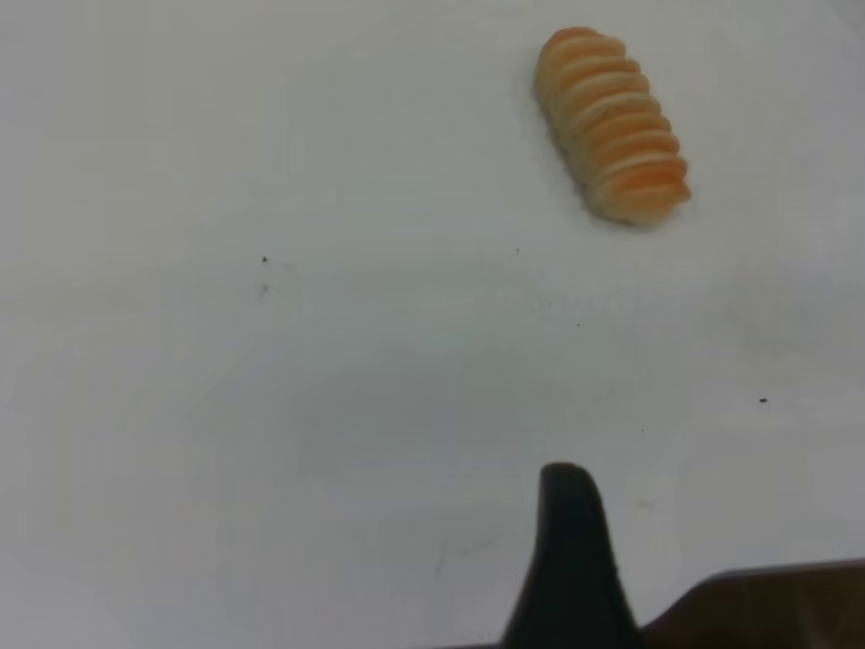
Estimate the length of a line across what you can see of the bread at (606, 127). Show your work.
Real span ~ 6.3 cm
Edge pixels: (562, 151), (657, 102)
Span in pixels = sqrt((657 - 562)**2 + (151 - 102)**2) = 107 px
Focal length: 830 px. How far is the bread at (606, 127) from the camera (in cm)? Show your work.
Distance = focal length * real span / span in pixels = 830 * 6.3 / 107 = 48.9 cm
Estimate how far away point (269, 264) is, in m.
0.497
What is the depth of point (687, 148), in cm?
53.6
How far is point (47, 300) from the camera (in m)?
0.486
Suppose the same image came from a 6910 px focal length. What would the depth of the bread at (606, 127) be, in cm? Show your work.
Distance = focal length * real span / span in pixels = 6910 * 6.3 / 107 = 406.9 cm
